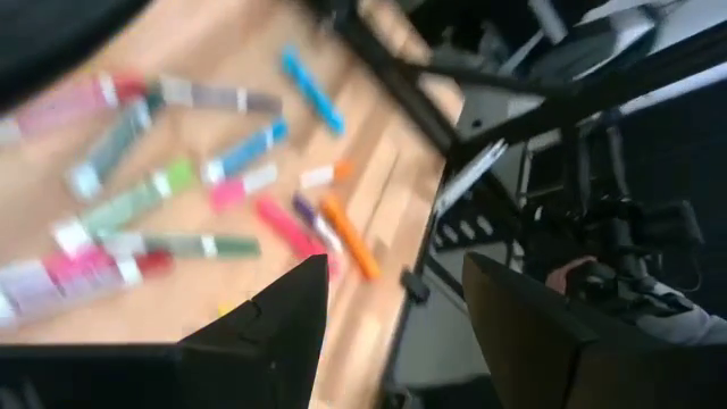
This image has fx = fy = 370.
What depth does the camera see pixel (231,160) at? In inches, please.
15
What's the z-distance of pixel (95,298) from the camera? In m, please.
0.29
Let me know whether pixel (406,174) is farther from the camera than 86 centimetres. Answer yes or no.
No.
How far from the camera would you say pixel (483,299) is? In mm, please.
92
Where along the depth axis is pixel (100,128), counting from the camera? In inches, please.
13
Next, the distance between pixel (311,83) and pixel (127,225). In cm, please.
28
